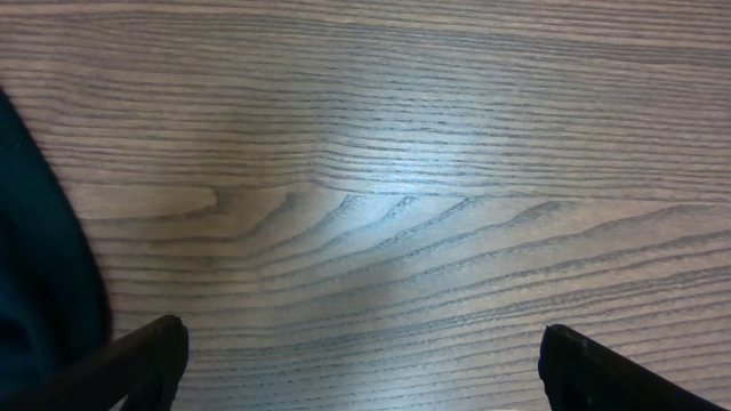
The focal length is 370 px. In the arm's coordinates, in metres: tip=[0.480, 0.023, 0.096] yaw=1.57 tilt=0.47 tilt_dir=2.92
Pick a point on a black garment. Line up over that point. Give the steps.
Black garment: at (54, 306)
Spot straight below the gripper: (343, 271)
Offset right in the image: about -0.127 m
Offset up in the image: about -0.012 m
Image right, in the arm's axes = (cos(yaw), sin(yaw)) = (cos(1.57), sin(1.57)) = (0.001, 1.000)
Image up, in the arm's axes = (-sin(yaw), cos(yaw)) = (-1.000, 0.001)
Move = offset right * image right + offset up * image up = -0.127 * (0.001, 1.000) + (-0.012) * (-1.000, 0.001) = (0.012, -0.127) m
Target = tip + move = (0.480, 0.023) + (0.012, -0.127) = (0.492, -0.104) m
Length of the move = sqrt(0.012^2 + (-0.127)^2) = 0.128 m
Already lined up (within 0.02 m)? 0.128 >= 0.02, so no
